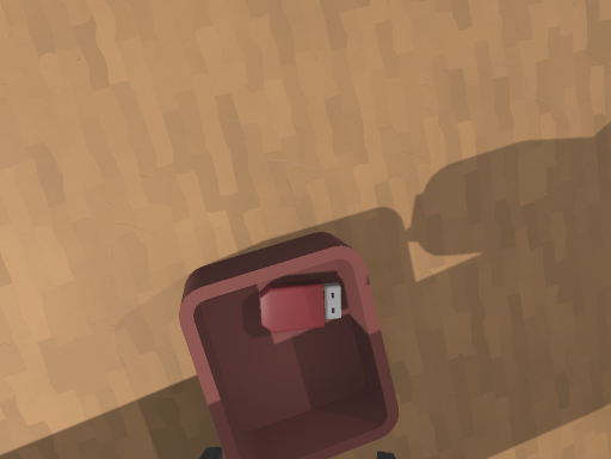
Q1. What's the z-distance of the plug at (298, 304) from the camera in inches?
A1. 9.5 inches.

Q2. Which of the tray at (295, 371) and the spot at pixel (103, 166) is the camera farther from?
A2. The tray at (295, 371).

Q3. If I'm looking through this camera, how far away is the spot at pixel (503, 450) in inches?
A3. 12.2 inches.

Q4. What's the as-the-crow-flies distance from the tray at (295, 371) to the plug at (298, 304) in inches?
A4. 1.9 inches.

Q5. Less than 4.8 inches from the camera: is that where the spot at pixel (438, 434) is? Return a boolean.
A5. False

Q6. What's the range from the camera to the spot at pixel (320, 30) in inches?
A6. 9.2 inches.

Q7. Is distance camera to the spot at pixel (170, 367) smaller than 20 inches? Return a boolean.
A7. True

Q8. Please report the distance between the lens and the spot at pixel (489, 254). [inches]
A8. 11.0 inches.

